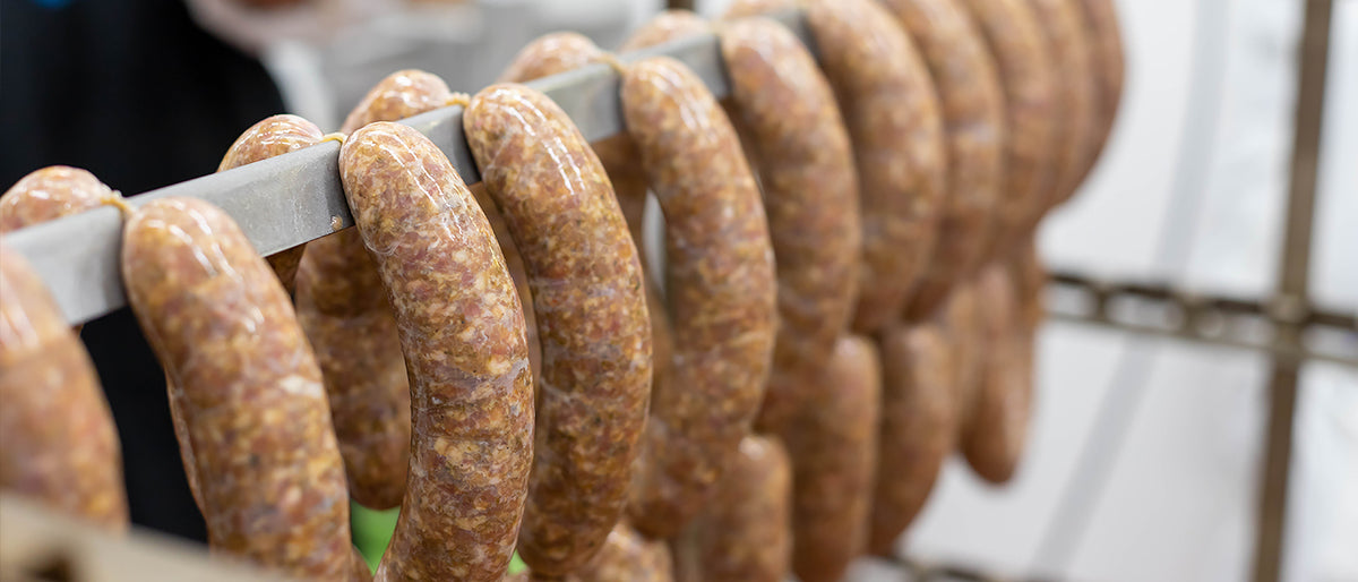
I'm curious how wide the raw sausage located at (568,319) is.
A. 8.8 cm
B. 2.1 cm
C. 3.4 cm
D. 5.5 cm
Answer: C.
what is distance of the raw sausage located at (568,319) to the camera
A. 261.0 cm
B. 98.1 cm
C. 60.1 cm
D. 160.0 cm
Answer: C.
